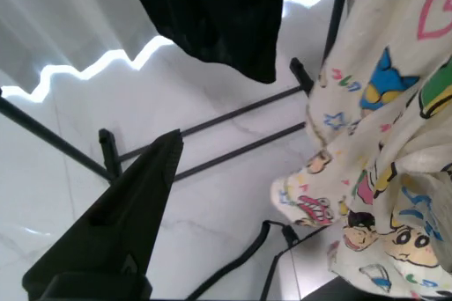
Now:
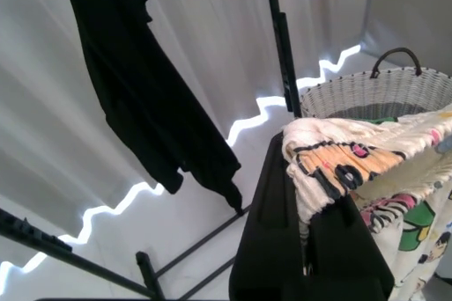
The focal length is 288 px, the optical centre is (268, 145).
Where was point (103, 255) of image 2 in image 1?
[60, 122]
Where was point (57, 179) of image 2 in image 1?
[6, 12]
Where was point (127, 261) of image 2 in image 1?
[88, 136]
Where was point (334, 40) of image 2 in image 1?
out of view
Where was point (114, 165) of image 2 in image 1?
[87, 17]
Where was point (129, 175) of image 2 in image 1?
[104, 36]
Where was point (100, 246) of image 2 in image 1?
[57, 112]
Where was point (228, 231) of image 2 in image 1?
[212, 130]
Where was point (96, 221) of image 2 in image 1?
[56, 81]
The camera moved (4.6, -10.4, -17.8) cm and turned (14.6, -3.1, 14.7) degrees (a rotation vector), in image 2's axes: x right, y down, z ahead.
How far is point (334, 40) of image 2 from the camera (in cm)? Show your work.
In image 1: out of view, so can't triangulate
Estimated depth ~ 162.3 cm
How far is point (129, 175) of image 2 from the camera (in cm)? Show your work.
In image 1: (104, 36)
Lens distortion: small
Corrected for the turn = (104, 36) rotated by (-14.6, 3.1, -14.7) degrees = (119, 154)
Parallax in y = 154 - 175 = -21 px
Pixels from centre = 154 - 145 = 9 px
Depth = (focal length * move down - pixels from centre * move ahead) / parallax = (288 * (-10.4) - 9 * (-17.8)) / (-21) = (-2995.2 - (-160.2)) / (-21) = -2835 / (-21) = 135.0 cm
